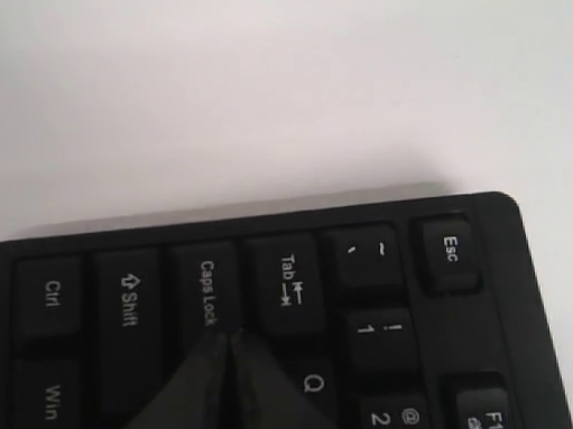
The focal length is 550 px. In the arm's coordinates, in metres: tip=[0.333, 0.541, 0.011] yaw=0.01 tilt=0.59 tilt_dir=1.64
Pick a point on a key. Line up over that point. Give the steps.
Key: pixel (287, 286)
Going straight down, the gripper lands at: (228, 398)
Offset right in the image ~ 0.013 m
Offset up in the image ~ 0.026 m
Image right, in the arm's axes = (cos(yaw), sin(yaw)) = (cos(0.01), sin(0.01)) = (1.000, 0.010)
Image up, in the arm's axes = (-sin(yaw), cos(yaw)) = (-0.010, 1.000)
Move = offset right * image right + offset up * image up = 0.013 * (1.000, 0.010) + 0.026 * (-0.010, 1.000) = (0.013, 0.026) m
Target = tip + move = (0.333, 0.541) + (0.013, 0.026) = (0.346, 0.567) m
Length of the move = sqrt(0.013**2 + 0.026**2) = 0.029 m
Already lined up (within 0.02 m)? 0.029 >= 0.02, so no
